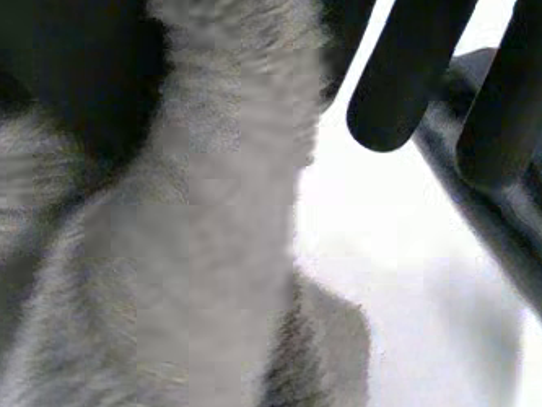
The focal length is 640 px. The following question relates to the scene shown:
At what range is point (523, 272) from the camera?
0.21m

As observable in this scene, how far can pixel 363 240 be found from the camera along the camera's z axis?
0.22m

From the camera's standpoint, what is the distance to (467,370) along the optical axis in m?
0.18

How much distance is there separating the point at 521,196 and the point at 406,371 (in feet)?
0.27

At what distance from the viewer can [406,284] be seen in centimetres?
20.5

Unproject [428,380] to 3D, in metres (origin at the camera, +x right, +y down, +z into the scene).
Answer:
(0.043, 0.048, 0.177)

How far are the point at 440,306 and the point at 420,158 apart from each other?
84 millimetres

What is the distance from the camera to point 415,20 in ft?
0.41

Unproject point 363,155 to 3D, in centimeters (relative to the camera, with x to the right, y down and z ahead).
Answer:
(3.8, -2.0, 26.3)

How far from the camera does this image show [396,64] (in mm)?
128

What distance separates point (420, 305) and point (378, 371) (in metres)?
0.03

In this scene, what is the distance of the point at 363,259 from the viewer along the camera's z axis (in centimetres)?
21.1

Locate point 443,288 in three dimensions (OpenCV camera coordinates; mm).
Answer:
(56, 27, 207)

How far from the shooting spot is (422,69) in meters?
0.13

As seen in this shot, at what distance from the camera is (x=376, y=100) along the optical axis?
0.426ft
